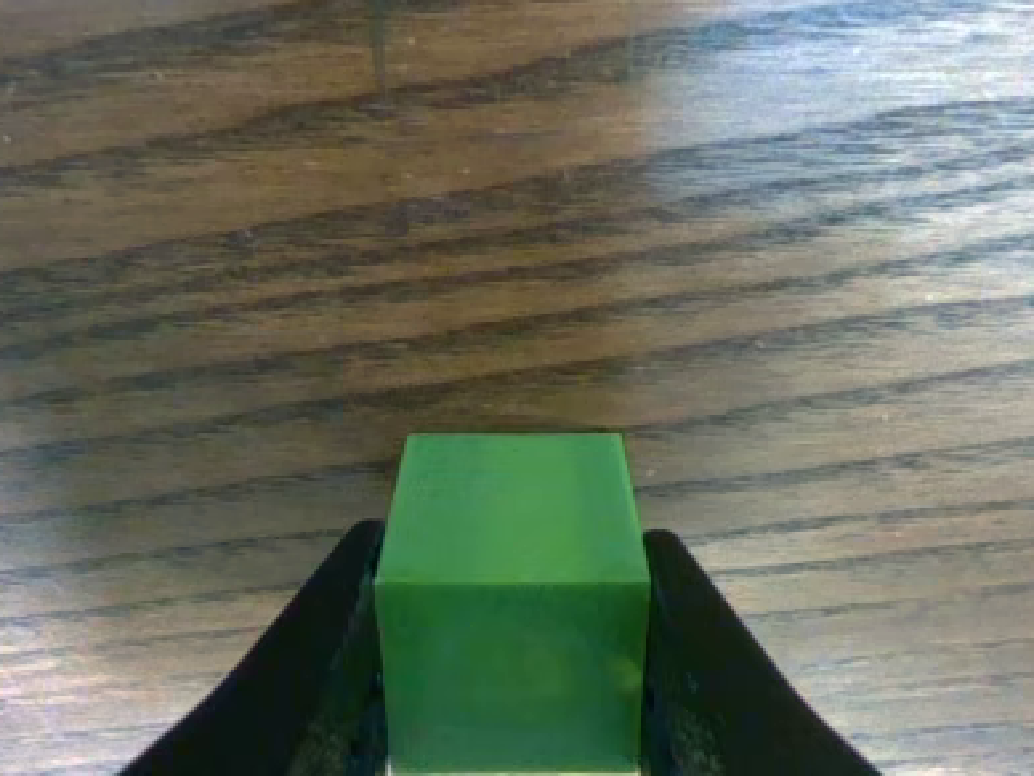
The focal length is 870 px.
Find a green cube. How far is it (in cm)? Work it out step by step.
Position in the image: (509, 567)
Edge pixels: (376, 605), (647, 602)
Size in pixels = √((647 − 376)² + (605 − 602)²) = 271 px
True size ≈ 2.6 cm
Distance from the camera = focal length × true size ÷ size in pixels = 870 × 2.6 ÷ 271 = 8.3 cm
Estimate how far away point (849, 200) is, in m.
0.096
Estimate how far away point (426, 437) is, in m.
0.104
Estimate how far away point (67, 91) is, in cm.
8.9
